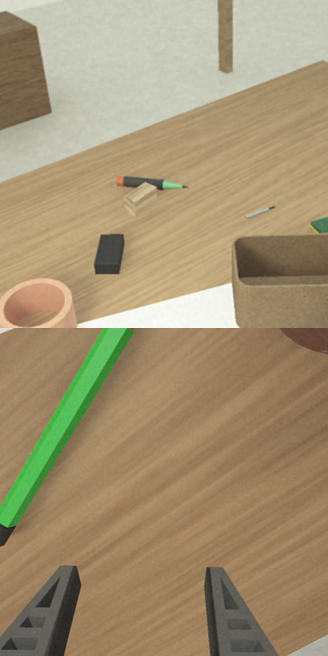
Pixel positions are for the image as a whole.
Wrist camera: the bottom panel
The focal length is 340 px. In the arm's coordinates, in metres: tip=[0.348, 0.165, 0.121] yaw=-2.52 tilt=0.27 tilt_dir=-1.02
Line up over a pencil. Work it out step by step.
Pencil: pixel (58, 431)
Where the gripper would land: (146, 523)
Gap right in the picture: about -0.036 m
Gap up in the picture: about 0.049 m
Picture right, in the arm's axes = (cos(yaw), sin(yaw)) = (cos(-2.52), sin(-2.52)) = (-0.813, -0.582)
Picture up, in the arm's axes = (-sin(yaw), cos(yaw)) = (0.582, -0.813)
Move = gap right * picture right + gap up * picture up = -0.036 * (-0.813, -0.582) + 0.049 * (0.582, -0.813) = (0.058, -0.019) m
Goal = tip + move = (0.348, 0.165) + (0.058, -0.019) = (0.406, 0.146) m
Distance to move = sqrt(0.058^2 + (-0.019)^2) = 0.061 m
Lined up before moving (within 0.02 m)? 0.061 >= 0.02, so no
